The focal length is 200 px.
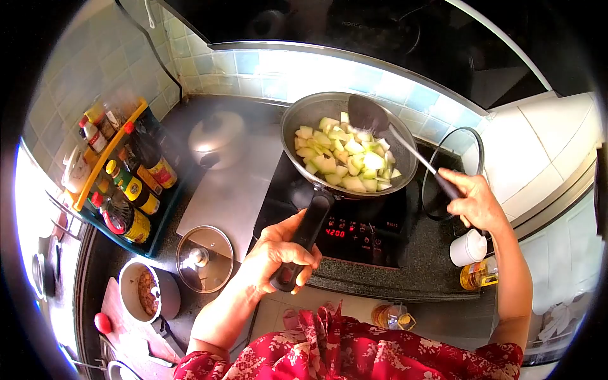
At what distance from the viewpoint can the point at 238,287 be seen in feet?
0.713

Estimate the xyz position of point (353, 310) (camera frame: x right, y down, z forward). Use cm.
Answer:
(27.0, 81.5, 113.5)

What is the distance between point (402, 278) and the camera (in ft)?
1.578

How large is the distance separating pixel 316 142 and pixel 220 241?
37.3 centimetres

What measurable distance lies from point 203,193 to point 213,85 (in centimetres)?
45.9

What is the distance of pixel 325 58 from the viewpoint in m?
0.482

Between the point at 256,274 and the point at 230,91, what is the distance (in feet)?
2.412

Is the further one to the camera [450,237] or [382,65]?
[450,237]

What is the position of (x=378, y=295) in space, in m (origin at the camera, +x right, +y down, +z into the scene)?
(0.181, 0.288, 0.466)

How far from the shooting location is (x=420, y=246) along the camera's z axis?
0.539 metres

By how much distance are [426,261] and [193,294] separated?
70.1 cm

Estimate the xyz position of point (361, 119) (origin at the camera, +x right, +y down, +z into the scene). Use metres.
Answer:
(0.108, -0.162, 0.407)

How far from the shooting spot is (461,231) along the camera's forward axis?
0.519 metres

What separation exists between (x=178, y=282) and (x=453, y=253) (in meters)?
0.868

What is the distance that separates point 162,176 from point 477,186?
769 mm

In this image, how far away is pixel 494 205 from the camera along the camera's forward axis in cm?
18.7

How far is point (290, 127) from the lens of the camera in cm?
42.8

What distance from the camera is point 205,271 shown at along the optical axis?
499 mm

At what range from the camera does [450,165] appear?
0.653 meters

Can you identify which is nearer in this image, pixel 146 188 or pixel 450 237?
pixel 146 188
